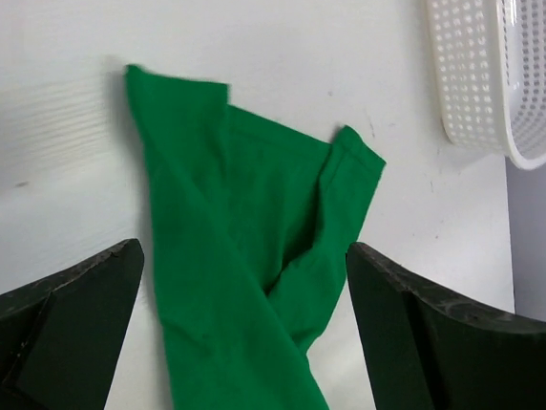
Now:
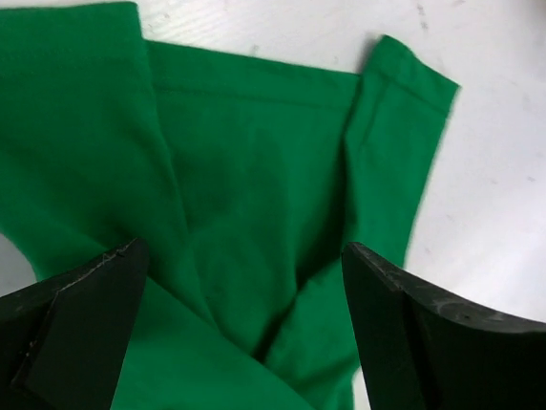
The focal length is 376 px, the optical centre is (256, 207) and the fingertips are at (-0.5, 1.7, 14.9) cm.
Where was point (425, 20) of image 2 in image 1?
[373, 132]
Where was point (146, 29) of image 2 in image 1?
[229, 99]
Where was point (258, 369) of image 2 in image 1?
[268, 306]
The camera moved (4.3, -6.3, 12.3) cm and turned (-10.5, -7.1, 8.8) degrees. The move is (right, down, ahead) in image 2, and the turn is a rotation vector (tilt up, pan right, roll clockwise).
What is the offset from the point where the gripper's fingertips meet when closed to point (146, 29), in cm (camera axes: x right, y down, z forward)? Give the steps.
In image 1: (229, 99)
Lens distortion: small
With the camera's turn undone = (229, 99) rotated by (10.5, 7.1, -8.8) degrees = (252, 22)
Shift in x = 252 - 146 = 106 px
Pixels from centre = 252 - 256 = -4 px
Depth = (focal length · move right - pixels from centre · move ahead) / shift = (376 · 4.3 - (-4) · 12.3) / 106 = (1616.8 - (-49.2)) / 106 = 1666 / 106 = 15.7 cm
Right of the camera = (x - centre x) · depth / focal length = (146 - 256) · 15.7 / 376 = -4.6 cm
Down from the camera = (y - centre y) · depth / focal length = (29 - 207) · 15.7 / 376 = -7.4 cm
From the fingertips = (right, down, depth) - fingertips = (-4.6, -7.4, 15.7) - (-0.5, 1.7, 14.9) = (-4.1, -9.1, 0.8) cm
Between the fingers? no
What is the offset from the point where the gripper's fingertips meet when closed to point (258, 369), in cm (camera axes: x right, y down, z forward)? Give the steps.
In image 1: (268, 306)
Lens distortion: small
With the camera's turn undone = (268, 306) rotated by (10.5, 7.1, -8.8) degrees = (324, 229)
Shift in y = 229 - 369 = -140 px
Pixels from centre = 229 - 207 = 22 px
Depth = (focal length · move down - pixels from centre · move ahead) / shift = (376 · (-6.3) - 22 · 12.3) / (-140) = (-2368.8 - 270.6) / (-140) = -2639.4 / (-140) = 18.9 cm
Right of the camera = (x - centre x) · depth / focal length = (258 - 256) · 18.9 / 376 = 0.1 cm
Down from the camera = (y - centre y) · depth / focal length = (369 - 207) · 18.9 / 376 = 8.1 cm
From the fingertips = (right, down, depth) - fingertips = (0.1, 8.1, 18.9) - (-0.5, 1.7, 14.9) = (0.6, 6.4, 4.0) cm
Between the fingers? no
